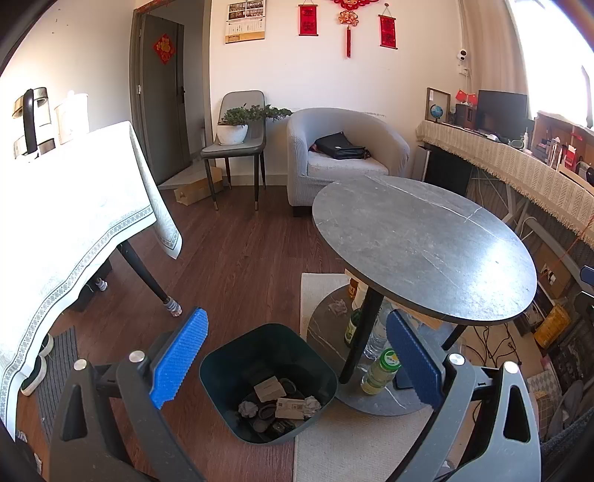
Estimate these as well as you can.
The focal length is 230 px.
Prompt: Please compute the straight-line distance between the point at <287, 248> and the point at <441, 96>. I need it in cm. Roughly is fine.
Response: 181 centimetres

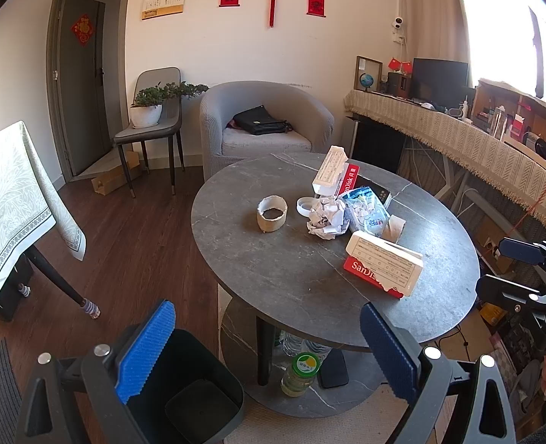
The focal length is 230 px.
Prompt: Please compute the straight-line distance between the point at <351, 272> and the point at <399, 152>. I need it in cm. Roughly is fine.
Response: 180 centimetres

